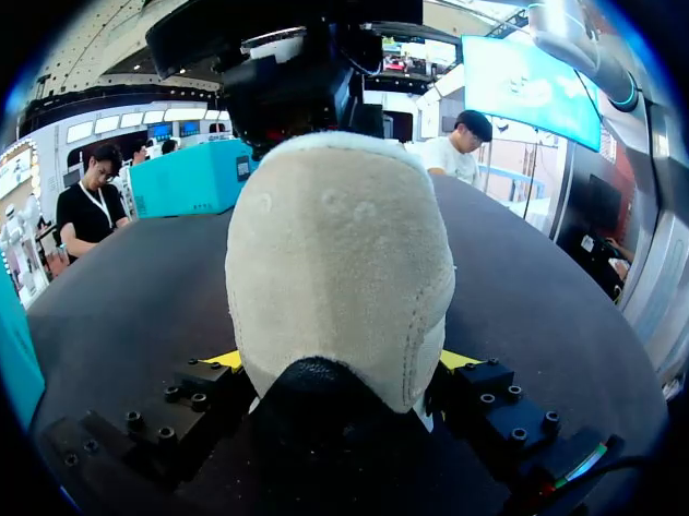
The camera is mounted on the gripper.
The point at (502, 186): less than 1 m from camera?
Nope.
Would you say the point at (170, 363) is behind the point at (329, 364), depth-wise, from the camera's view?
Yep.
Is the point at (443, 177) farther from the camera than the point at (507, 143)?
Nope.
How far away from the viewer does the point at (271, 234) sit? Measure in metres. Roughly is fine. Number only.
0.05
